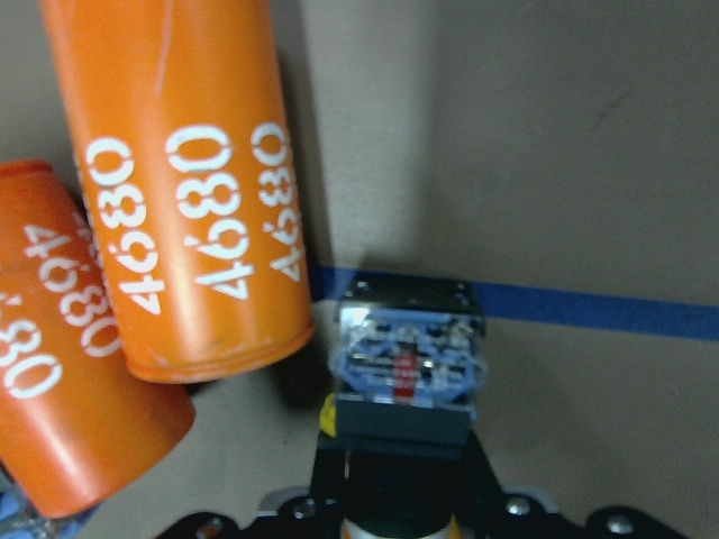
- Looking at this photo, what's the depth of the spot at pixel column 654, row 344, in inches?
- The spot at pixel column 654, row 344 sits about 5.6 in away.
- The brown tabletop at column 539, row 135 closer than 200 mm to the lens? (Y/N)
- Y
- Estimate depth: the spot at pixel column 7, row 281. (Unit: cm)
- Close to 11.3 cm.
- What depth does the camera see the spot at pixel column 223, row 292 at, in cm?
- Roughly 10.5 cm.
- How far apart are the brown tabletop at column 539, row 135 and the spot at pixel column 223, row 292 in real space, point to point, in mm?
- I'd say 87 mm.
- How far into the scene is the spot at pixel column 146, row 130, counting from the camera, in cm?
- About 9.6 cm.
